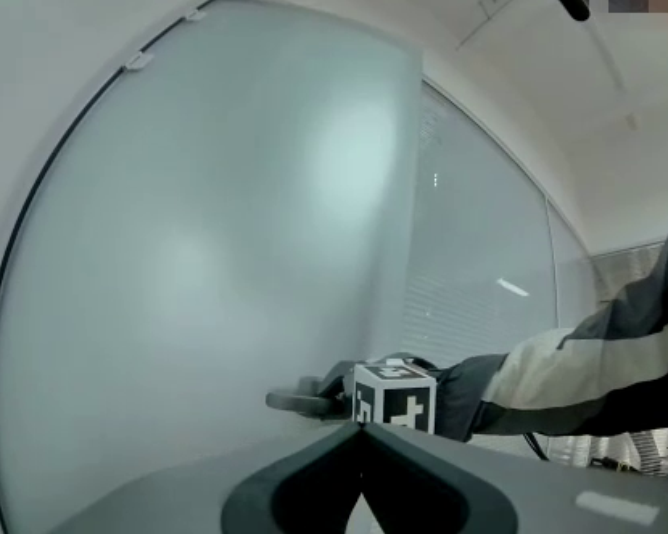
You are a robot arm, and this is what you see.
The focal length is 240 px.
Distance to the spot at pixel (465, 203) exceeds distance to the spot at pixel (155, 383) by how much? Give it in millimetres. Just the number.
441
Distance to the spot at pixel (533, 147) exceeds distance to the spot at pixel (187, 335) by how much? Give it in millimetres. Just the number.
879
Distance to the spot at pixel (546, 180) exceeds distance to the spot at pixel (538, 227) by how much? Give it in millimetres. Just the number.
213
